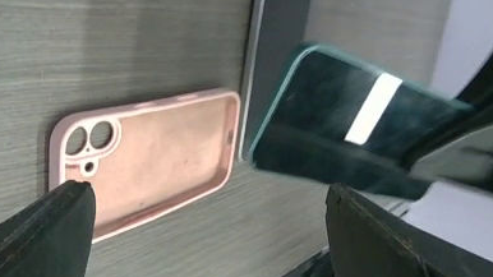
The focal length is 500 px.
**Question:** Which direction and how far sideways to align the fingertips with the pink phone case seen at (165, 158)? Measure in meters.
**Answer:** left 0.031

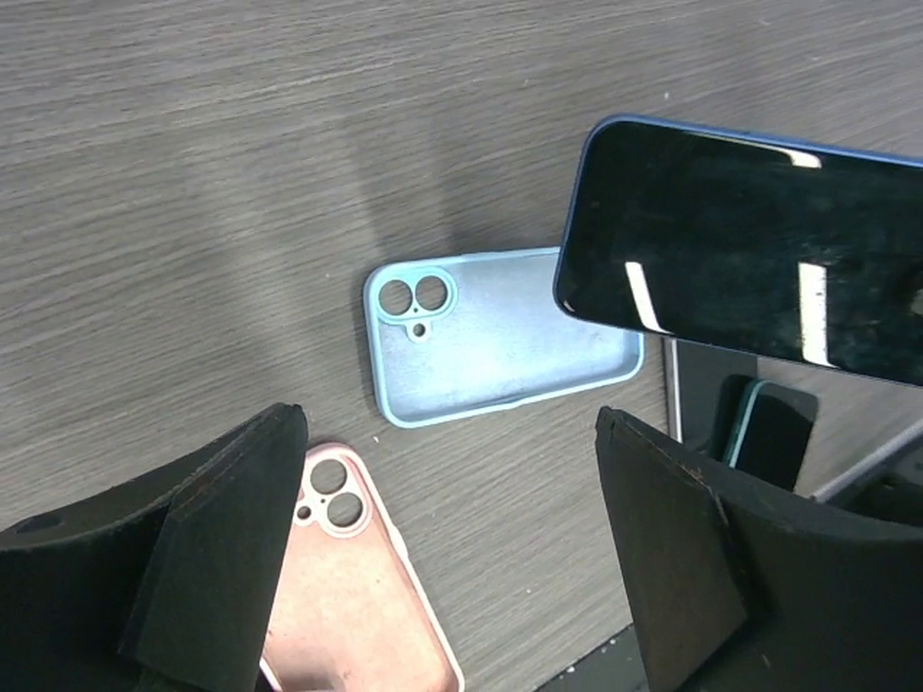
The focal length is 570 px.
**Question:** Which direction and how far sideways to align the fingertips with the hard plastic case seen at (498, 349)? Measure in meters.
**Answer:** right 0.022

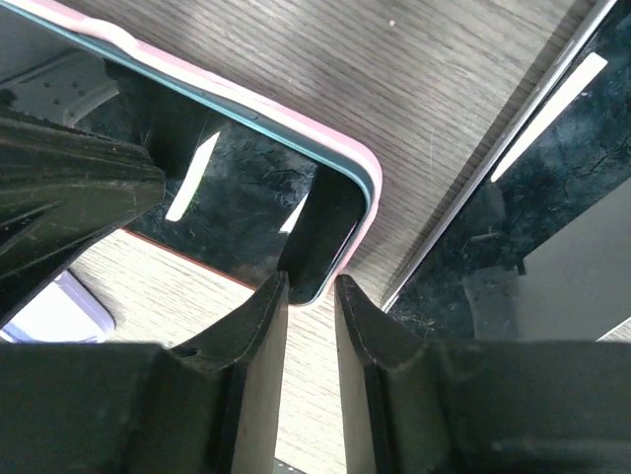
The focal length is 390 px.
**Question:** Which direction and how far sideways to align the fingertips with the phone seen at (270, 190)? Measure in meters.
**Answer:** left 0.012

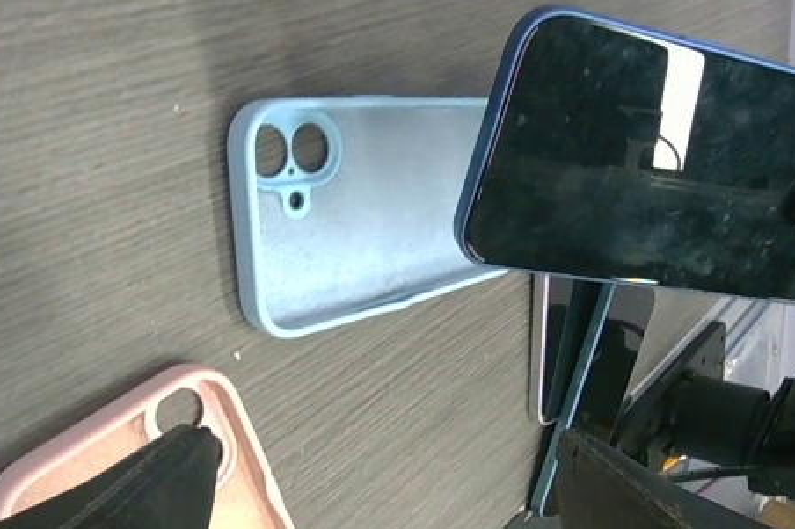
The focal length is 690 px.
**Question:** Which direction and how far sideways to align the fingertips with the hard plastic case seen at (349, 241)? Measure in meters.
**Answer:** left 0.014

